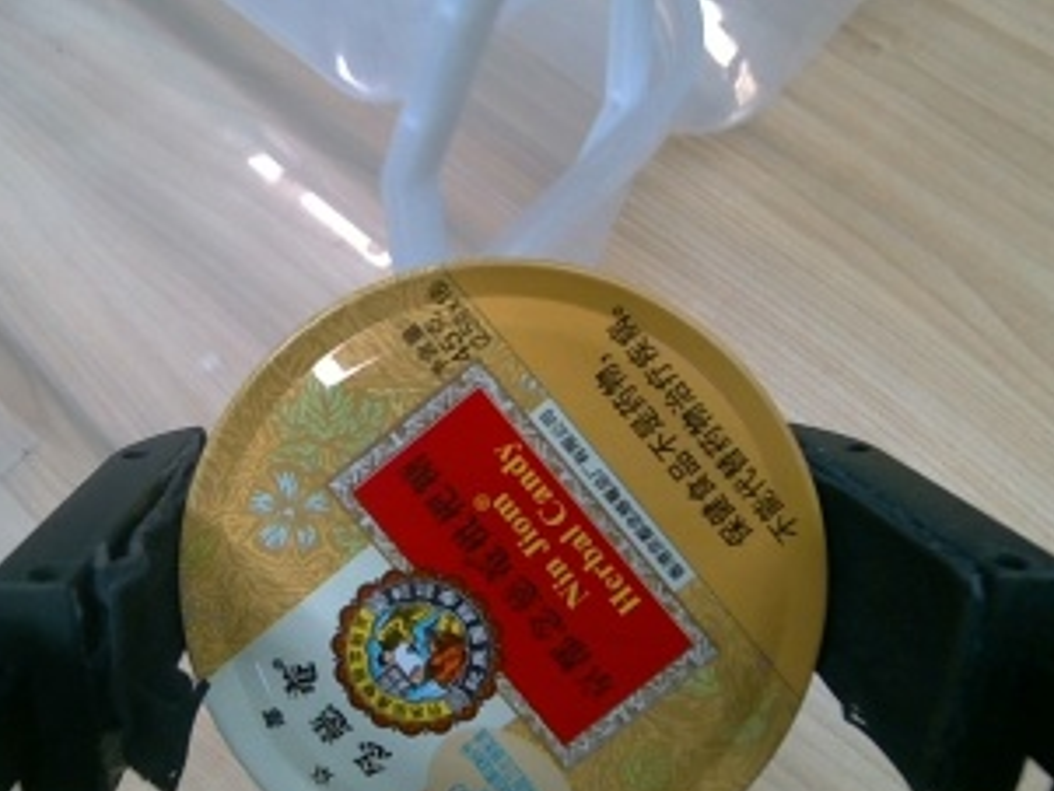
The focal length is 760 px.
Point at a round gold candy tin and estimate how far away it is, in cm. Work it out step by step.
Location: (502, 547)
Endpoints: (183, 547), (821, 547)
Size in pixels = 821 - 183 = 638 px
Actual size ≈ 6.3 cm
Distance = focal length * actual size / size in pixels = 760 * 6.3 / 638 = 7.5 cm
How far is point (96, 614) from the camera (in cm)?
6.6
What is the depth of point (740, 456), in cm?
7.4
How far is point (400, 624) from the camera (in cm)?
7.4
